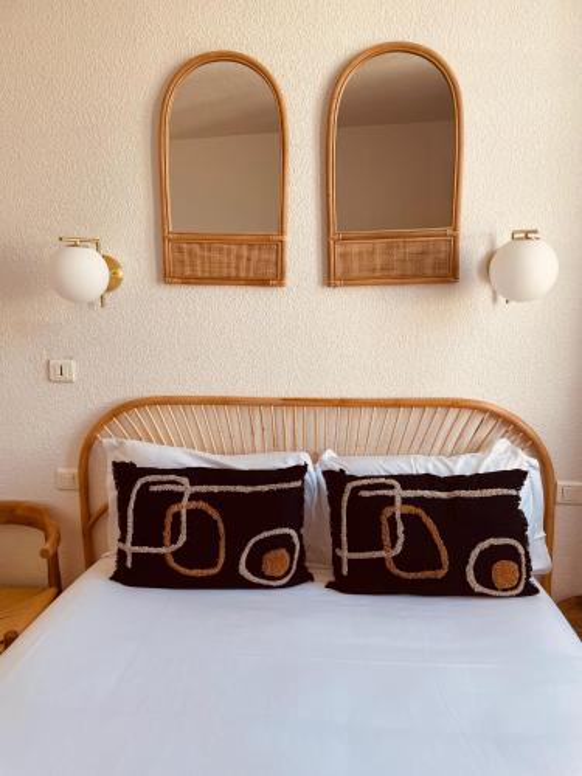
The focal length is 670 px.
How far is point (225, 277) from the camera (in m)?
2.05
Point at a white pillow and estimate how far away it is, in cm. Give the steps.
Position in the image: (443, 467)
Edges: (318, 477), (542, 492)
Size in pixels = √((542 - 318)² + (492 - 477)²) = 225 px
True size ≈ 65.5 cm
Depth = focal length × true size / size in pixels = 670 × 65.5 / 225 = 195.0 cm
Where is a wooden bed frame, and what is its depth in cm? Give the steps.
Position in the image: (312, 433)
Edges: (89, 433), (536, 433)
Size in pixels = 536 - 89 = 447 px
True size ≈ 140.3 cm
Depth = focal length × true size / size in pixels = 670 × 140.3 / 447 = 210.3 cm
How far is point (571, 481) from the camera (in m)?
2.08
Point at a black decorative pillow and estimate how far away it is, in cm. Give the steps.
Position in the image: (430, 534)
Edges: (331, 528), (526, 540)
Size in pixels = √((526 - 331)² + (540 - 528)²) = 195 px
True size ≈ 52.4 cm
Depth = focal length × true size / size in pixels = 670 × 52.4 / 195 = 180.0 cm
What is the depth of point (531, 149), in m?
1.95
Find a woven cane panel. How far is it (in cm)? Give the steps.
Position in the image: (393, 259)
Edges: (336, 261), (452, 256)
Size in pixels = √((452 - 336)² + (261 - 256)²) = 116 px
True size ≈ 34.7 cm
Depth = focal length × true size / size in pixels = 670 × 34.7 / 116 = 200.4 cm
